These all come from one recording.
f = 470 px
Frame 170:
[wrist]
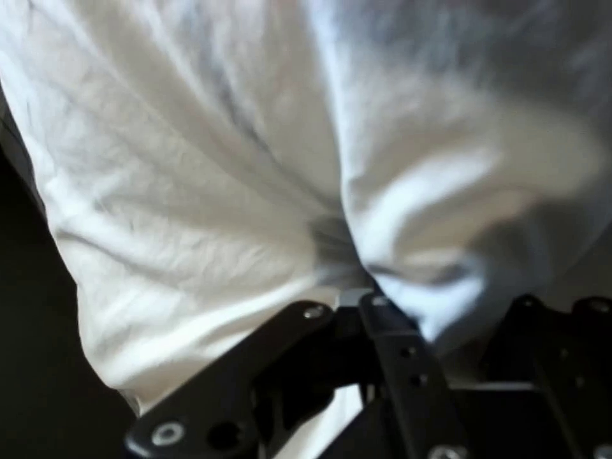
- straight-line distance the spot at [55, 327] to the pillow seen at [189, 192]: 0.951 m
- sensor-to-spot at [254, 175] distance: 0.160 m
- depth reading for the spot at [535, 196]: 0.102 m
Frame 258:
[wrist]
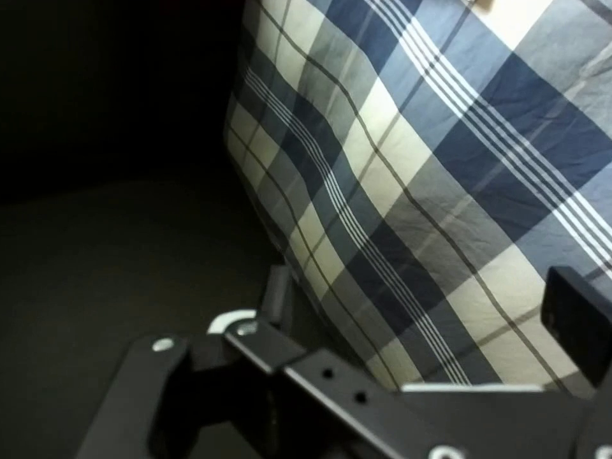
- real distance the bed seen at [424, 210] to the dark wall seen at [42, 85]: 0.778 m
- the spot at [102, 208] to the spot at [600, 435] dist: 1.249 m
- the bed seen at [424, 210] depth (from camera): 0.660 m
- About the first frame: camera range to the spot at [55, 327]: 0.975 m
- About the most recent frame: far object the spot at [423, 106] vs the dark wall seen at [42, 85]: The dark wall seen at [42, 85]
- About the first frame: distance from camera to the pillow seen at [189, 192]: 0.174 m
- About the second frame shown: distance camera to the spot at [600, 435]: 0.071 m
